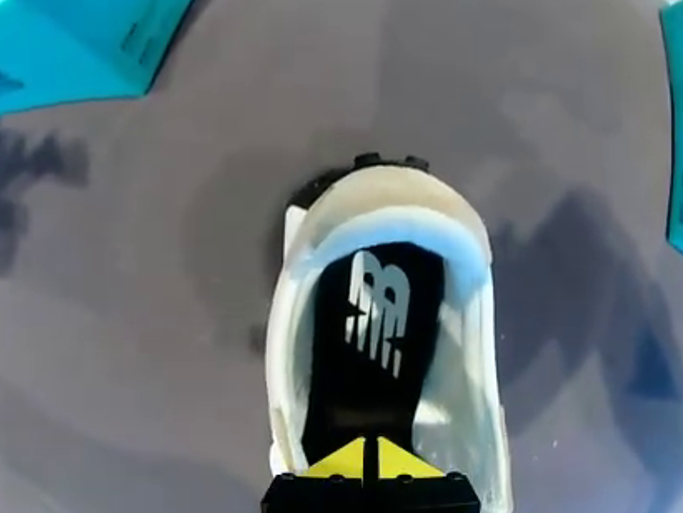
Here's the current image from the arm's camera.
camera to the shoe at (473, 353) longer than camera to the black insole at (377, 337)?
=> no
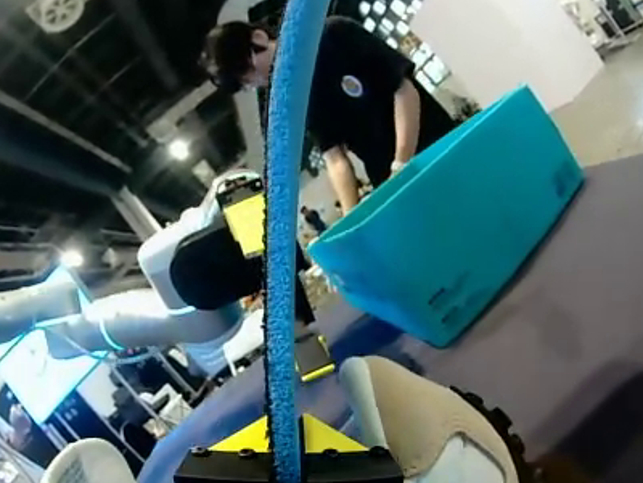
camera to point (421, 37) longer than camera to the insole at (283, 185)?
=> yes
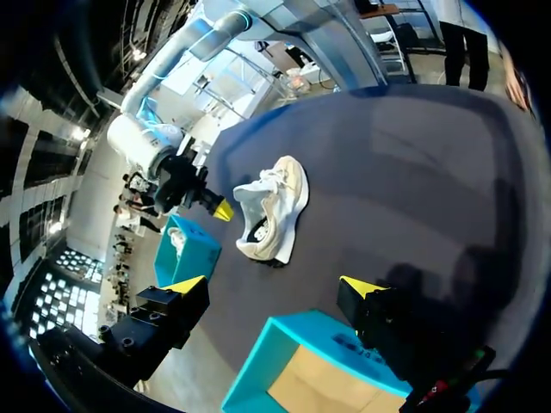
camera to point (242, 115) longer than camera to the shoe at (274, 211)?
=> yes
